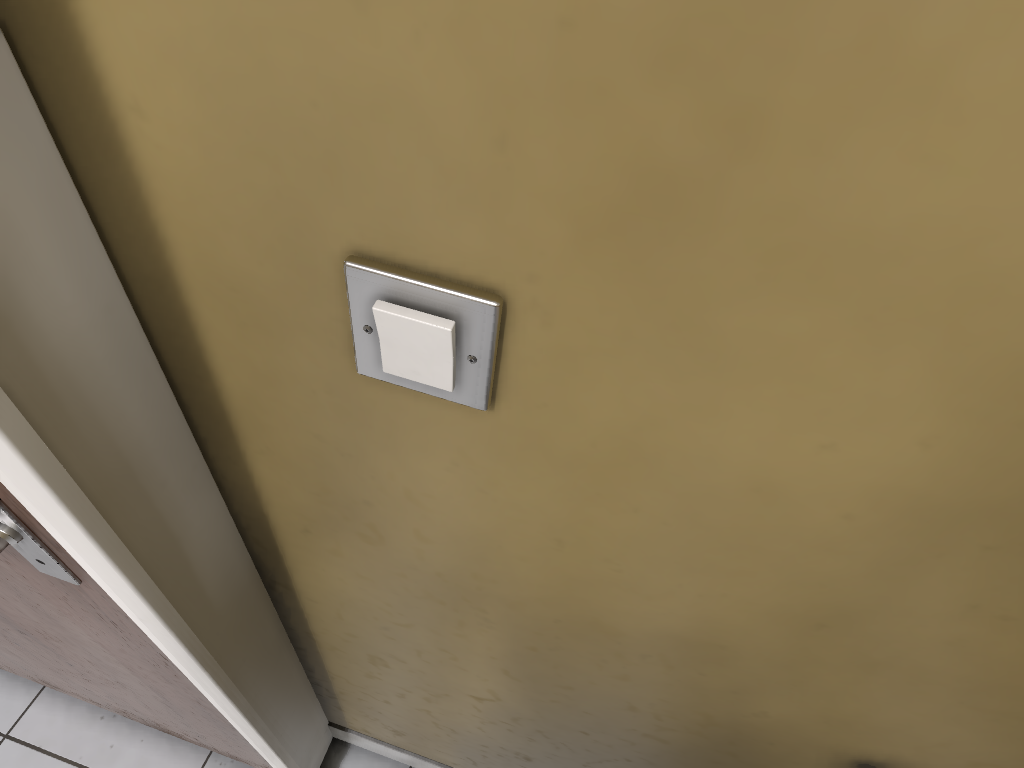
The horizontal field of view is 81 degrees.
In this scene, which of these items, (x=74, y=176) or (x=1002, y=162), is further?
(x=74, y=176)

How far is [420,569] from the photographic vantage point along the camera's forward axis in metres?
0.57

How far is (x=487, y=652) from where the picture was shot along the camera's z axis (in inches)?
26.49

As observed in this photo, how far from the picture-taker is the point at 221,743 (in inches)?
42.87

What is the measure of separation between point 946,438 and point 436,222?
265 millimetres

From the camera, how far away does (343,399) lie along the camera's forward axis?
1.341 ft

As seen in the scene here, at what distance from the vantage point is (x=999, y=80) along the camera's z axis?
187 millimetres

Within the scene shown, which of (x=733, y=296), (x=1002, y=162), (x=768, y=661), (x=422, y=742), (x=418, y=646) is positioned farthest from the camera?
(x=422, y=742)

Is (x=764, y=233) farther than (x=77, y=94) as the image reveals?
No

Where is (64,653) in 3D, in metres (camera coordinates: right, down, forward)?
(-0.647, 0.390, 0.867)

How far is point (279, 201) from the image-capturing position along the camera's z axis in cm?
30.4

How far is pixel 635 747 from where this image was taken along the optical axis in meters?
0.76

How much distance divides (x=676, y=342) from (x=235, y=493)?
455 millimetres

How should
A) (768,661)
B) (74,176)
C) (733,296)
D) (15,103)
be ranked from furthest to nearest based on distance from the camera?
(768,661) > (74,176) > (15,103) > (733,296)

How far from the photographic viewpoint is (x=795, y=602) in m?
0.42

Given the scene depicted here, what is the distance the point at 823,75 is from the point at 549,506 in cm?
30.8

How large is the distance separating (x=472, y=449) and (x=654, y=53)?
0.27 meters

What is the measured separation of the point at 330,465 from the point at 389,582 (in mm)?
193

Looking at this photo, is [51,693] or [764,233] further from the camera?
[51,693]

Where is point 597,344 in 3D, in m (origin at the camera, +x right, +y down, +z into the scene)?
(0.044, -0.020, 0.310)

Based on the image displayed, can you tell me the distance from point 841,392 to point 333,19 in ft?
0.90

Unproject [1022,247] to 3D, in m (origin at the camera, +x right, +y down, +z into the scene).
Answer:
(0.186, -0.050, 0.219)

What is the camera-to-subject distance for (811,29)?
0.19 meters
